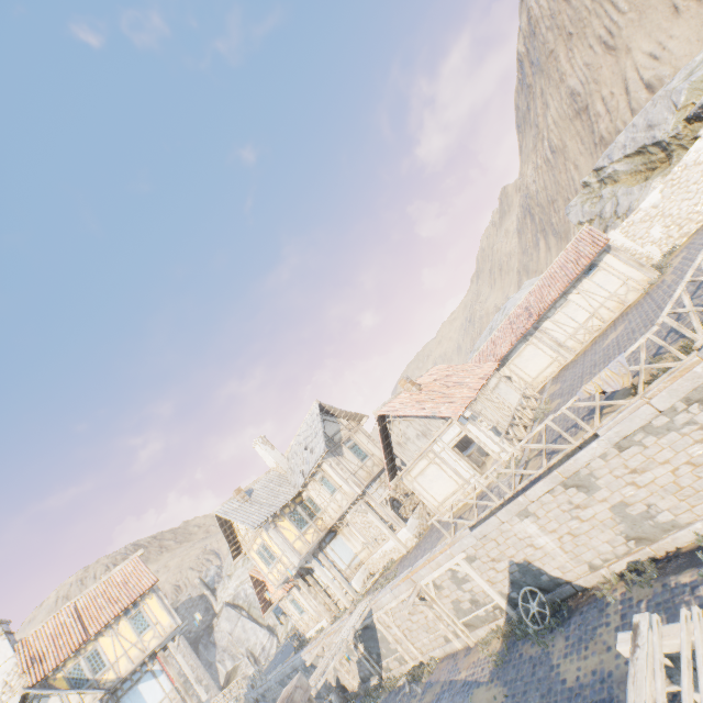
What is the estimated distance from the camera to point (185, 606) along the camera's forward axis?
5331 cm

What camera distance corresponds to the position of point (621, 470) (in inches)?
388

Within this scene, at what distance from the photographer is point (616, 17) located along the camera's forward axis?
42281 millimetres

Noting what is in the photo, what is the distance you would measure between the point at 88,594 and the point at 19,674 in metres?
4.26

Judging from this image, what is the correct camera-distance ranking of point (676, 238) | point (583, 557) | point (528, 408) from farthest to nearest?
point (676, 238) > point (528, 408) > point (583, 557)

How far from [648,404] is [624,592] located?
5.51m

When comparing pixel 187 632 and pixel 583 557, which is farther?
pixel 187 632

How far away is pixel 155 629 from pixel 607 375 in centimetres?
2815

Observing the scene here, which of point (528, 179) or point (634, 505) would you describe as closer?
point (634, 505)

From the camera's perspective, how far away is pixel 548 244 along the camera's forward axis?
2410 inches

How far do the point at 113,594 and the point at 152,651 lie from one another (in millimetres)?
4497

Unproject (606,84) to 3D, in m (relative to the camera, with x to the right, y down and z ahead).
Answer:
(31.72, -33.22, 43.66)

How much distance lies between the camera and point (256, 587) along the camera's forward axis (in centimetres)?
2589

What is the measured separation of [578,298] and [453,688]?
1940cm

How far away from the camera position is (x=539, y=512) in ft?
37.6

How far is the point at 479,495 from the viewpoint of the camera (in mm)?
15797

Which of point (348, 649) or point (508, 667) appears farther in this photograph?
point (348, 649)

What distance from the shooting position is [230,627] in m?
51.5

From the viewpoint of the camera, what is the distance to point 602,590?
10.5m

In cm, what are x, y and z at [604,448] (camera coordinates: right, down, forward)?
(707, 272, 982)

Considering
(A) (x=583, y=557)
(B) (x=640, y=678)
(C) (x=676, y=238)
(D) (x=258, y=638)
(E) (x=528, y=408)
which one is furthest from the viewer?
(D) (x=258, y=638)

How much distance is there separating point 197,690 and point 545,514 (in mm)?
23490

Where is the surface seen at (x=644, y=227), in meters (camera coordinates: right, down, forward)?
(16.71, -7.05, 20.06)
